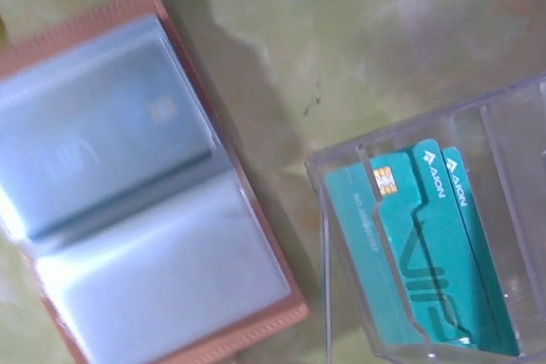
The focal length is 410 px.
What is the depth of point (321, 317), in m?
0.202
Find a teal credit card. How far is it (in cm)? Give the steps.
Location: (448, 274)
Endpoints: (388, 154), (448, 343)
Apparent size = sqrt((448 - 388)^2 + (343 - 154)^2) = 198 px
Physical size ≈ 8.5 cm
Depth = focal length * physical size / apparent size = 410 * 8.5 / 198 = 17.6 cm
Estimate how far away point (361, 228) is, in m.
0.184
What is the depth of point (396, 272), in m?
0.180
